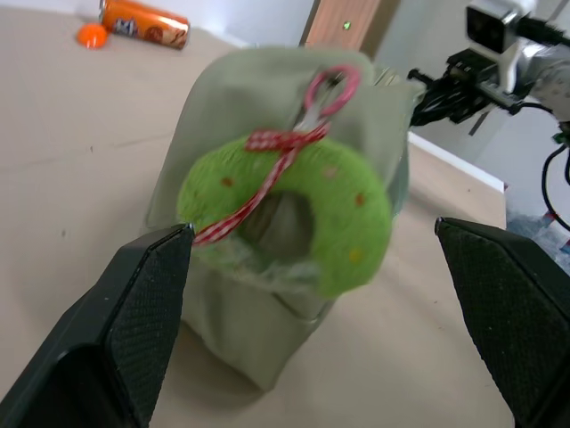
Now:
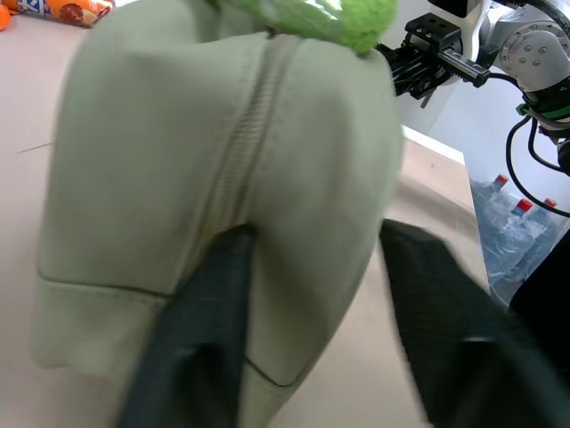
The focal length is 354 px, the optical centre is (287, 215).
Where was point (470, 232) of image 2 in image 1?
hidden
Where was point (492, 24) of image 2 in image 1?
[527, 59]
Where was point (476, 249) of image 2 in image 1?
hidden
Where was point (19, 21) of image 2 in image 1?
[112, 39]
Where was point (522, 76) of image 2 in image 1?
[555, 106]
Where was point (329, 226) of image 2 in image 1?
[347, 200]
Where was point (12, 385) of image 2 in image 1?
hidden
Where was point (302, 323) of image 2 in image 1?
[322, 270]
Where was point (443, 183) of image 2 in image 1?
[476, 207]
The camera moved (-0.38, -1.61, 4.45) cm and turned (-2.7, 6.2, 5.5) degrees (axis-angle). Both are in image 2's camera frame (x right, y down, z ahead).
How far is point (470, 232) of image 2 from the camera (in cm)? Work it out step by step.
Match in image 1: hidden, so can't triangulate
Estimated depth ~ 43.5 cm
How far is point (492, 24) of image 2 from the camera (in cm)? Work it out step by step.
Match in image 1: (527, 59)
Lens distortion: small
Corrected for the turn = (527, 59) rotated by (2.7, -6.2, -5.5) degrees = (464, 29)
Parallax in x = 464 - 492 = -28 px
Pixels from centre = 464 - 287 = 177 px
Depth = (focal length * move right - pixels from centre * move ahead) / parallax = (354 * (-0.38) - 177 * 4.45) / (-28) = (-134.52 - 787.65) / (-28) = -922.17 / (-28) = 32.9 cm
